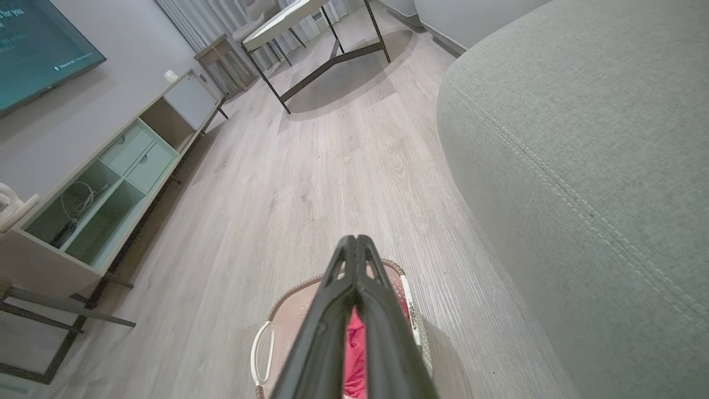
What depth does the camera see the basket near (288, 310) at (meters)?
about 0.546 meters
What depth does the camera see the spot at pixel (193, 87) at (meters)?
about 2.354 meters
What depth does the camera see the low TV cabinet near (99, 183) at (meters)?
about 1.461 meters
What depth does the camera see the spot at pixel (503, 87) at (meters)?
about 0.325 meters
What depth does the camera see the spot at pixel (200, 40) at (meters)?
about 3.495 meters
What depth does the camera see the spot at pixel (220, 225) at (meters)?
about 1.257 meters
